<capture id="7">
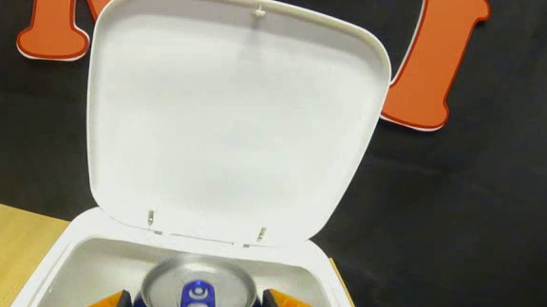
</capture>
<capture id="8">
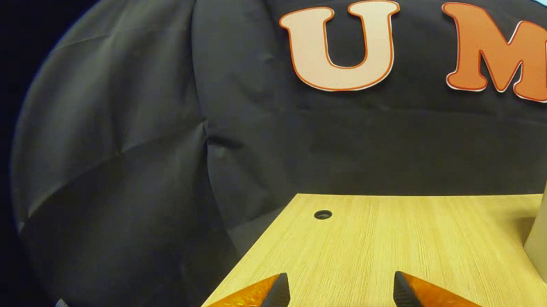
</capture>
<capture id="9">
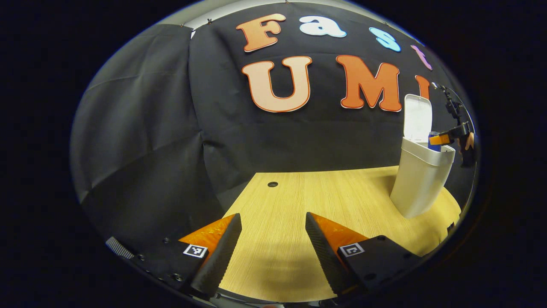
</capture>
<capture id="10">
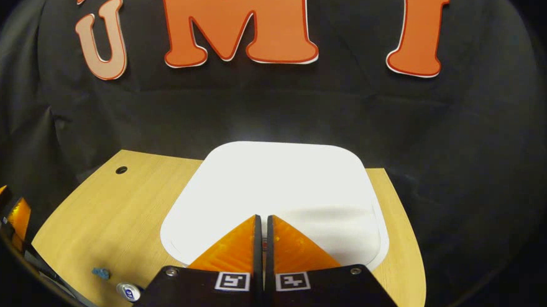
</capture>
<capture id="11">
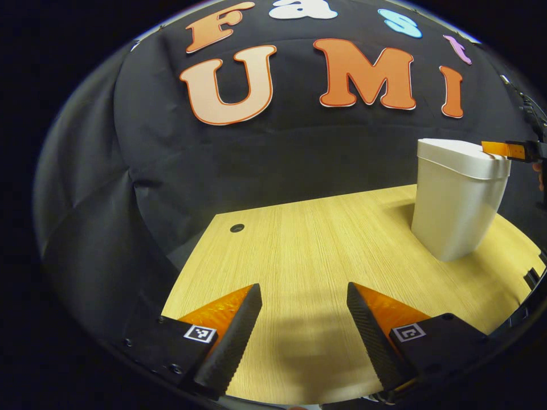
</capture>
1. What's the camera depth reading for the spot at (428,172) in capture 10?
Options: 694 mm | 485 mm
485 mm
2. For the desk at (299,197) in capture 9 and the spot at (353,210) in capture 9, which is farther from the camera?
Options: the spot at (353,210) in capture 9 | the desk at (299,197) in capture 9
the desk at (299,197) in capture 9
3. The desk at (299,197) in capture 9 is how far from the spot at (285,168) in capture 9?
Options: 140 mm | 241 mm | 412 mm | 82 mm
241 mm
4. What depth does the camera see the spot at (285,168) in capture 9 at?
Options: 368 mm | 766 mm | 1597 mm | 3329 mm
766 mm
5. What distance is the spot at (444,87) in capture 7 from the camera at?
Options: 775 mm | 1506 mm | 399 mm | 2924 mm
399 mm
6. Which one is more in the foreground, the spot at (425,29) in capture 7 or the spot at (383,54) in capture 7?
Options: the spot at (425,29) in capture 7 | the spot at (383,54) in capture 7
the spot at (383,54) in capture 7
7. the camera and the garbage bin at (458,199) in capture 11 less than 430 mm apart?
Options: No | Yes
Yes
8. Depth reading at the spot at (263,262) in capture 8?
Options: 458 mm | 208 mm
458 mm
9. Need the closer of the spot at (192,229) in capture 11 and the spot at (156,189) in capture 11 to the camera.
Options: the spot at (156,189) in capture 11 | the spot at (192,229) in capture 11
the spot at (156,189) in capture 11
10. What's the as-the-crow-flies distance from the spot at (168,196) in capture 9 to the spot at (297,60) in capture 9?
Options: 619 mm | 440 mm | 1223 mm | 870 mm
870 mm
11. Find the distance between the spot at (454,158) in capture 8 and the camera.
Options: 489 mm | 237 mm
489 mm
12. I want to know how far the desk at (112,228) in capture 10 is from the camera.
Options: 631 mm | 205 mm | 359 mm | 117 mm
359 mm
